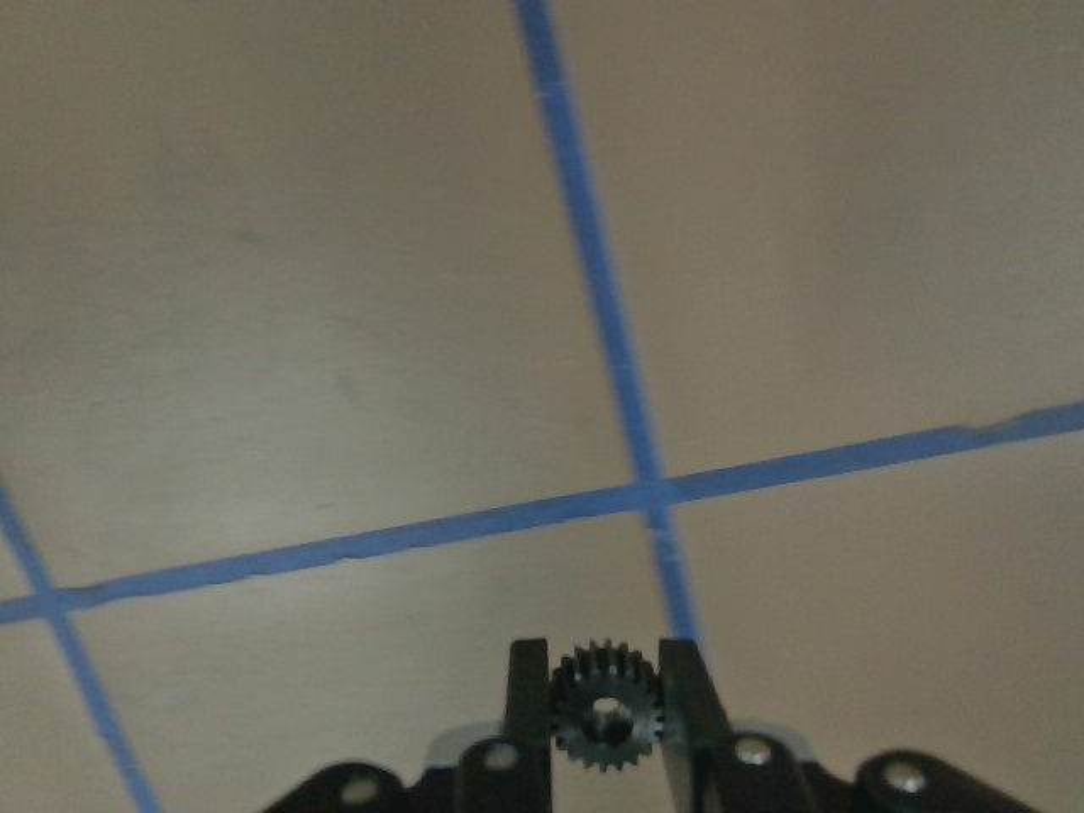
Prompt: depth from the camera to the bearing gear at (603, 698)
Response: That's 0.138 meters.

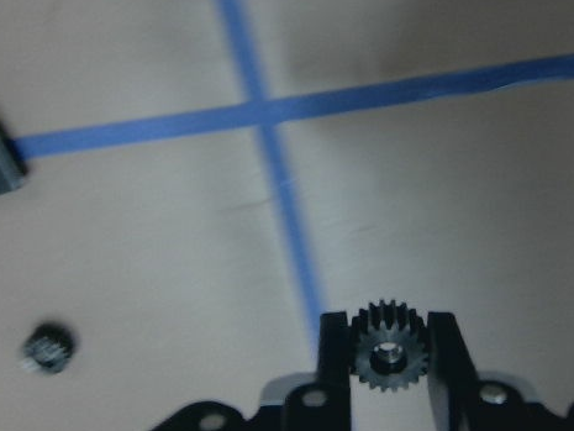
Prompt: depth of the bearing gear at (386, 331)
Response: That's 0.143 meters.

